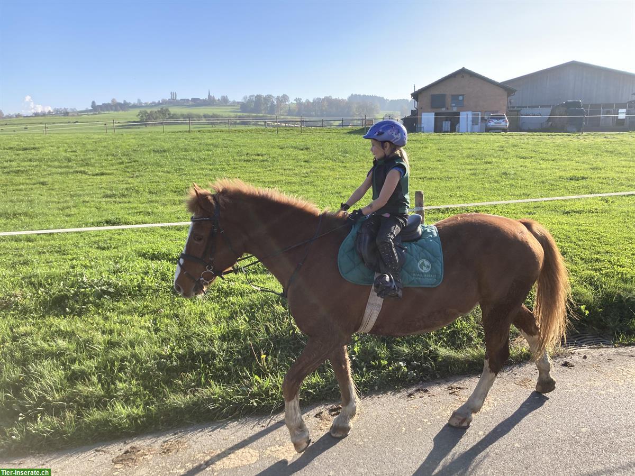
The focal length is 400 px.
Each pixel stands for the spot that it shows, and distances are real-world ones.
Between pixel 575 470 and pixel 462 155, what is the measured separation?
1969cm

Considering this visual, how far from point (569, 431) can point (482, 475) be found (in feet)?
3.25

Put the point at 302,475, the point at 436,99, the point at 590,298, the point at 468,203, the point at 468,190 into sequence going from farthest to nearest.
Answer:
the point at 436,99, the point at 468,190, the point at 468,203, the point at 590,298, the point at 302,475

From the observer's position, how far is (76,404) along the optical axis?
12.6ft

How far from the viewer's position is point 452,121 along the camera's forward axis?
3912 cm

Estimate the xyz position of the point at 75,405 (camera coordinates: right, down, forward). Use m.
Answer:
(-2.31, 1.60, 3.82)

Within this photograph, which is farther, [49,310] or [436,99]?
[436,99]

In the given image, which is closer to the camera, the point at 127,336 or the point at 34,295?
the point at 127,336

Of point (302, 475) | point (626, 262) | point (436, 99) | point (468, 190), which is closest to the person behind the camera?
point (302, 475)

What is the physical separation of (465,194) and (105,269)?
10.5m

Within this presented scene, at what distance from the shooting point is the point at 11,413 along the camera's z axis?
3.80 meters

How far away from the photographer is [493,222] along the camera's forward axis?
375 cm

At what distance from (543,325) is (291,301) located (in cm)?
263

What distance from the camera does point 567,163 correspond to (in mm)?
18125

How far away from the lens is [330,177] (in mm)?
16234

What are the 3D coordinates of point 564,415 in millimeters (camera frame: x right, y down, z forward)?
(2219, 1593, 3600)

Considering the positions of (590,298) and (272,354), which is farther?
(590,298)

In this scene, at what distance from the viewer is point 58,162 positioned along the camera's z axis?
19656mm

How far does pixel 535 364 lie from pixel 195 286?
3.72 meters

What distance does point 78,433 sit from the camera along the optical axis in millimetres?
3562

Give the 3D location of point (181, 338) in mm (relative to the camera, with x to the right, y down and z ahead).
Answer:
(-1617, 1190, 4762)

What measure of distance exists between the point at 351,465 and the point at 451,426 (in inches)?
39.3

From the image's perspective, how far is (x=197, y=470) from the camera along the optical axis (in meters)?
3.14
